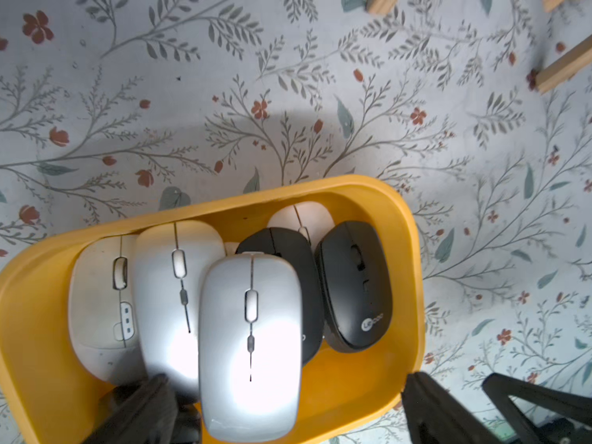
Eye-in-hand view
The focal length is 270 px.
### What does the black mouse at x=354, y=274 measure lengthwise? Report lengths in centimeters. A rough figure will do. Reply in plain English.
The maximum extent of the black mouse at x=354, y=274 is roughly 9 cm.

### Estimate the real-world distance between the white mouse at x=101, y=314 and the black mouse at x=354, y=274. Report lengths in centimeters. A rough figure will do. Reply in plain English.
A string stretched from the white mouse at x=101, y=314 to the black mouse at x=354, y=274 would measure 16 cm.

